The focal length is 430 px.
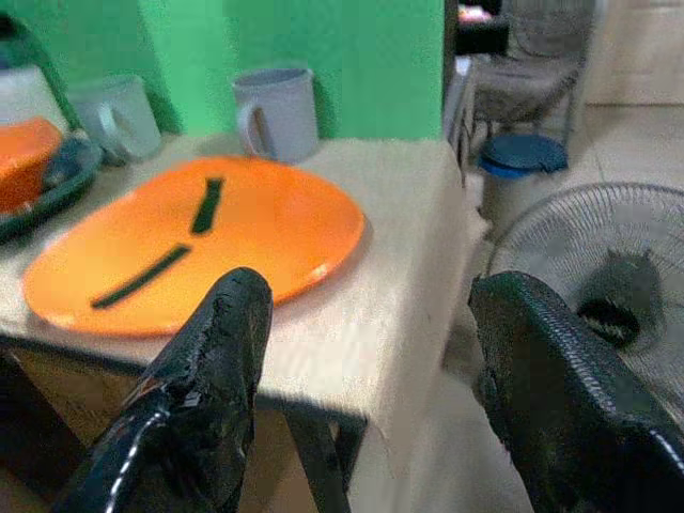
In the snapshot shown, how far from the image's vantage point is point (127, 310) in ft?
0.890

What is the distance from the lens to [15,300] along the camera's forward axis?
11.56 inches

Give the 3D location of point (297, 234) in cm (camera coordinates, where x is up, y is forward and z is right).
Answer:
(1.3, 32.4, -3.3)

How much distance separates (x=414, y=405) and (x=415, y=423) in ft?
0.042

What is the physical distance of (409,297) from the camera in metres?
0.276

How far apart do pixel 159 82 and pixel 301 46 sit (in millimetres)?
204

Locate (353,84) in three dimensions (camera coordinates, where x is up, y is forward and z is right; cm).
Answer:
(17.5, 45.0, 1.2)

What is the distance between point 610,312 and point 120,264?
730 mm

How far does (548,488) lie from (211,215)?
0.334m

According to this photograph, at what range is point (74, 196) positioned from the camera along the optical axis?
415 millimetres

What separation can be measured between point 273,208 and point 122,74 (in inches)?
13.62

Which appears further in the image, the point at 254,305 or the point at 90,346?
the point at 90,346

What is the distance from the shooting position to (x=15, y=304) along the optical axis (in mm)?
290

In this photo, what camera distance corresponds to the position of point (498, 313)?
0.295 feet

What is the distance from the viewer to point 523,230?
2.585 feet

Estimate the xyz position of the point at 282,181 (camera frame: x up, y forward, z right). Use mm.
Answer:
(65, 392, -54)

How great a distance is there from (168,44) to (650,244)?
0.786m

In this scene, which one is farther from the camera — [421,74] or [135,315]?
[421,74]

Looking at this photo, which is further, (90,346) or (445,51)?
(445,51)

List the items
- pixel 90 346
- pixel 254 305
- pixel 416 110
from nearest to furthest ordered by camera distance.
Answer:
pixel 254 305 < pixel 90 346 < pixel 416 110

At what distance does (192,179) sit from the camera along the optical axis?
0.412m

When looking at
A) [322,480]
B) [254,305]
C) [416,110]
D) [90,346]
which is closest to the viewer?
[254,305]

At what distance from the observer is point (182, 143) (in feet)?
1.738
